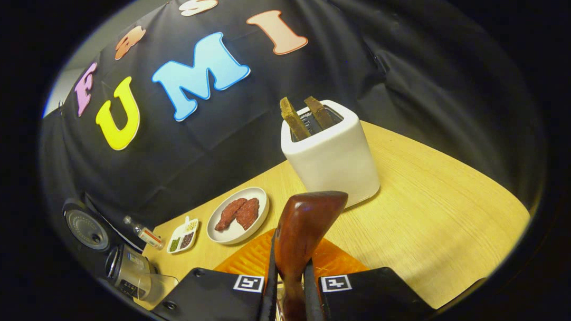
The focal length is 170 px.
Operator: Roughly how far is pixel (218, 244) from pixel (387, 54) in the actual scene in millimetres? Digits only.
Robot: 938
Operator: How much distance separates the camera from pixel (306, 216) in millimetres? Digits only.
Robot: 72
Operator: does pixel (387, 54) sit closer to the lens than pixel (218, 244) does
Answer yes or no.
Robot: no
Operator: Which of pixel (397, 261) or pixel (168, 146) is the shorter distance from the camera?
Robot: pixel (397, 261)
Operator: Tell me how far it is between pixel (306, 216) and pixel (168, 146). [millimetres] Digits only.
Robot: 681
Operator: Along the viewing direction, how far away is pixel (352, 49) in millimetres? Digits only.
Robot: 515
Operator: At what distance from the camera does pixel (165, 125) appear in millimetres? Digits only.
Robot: 524
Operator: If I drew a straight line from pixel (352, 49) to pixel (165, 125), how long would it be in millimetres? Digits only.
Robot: 834
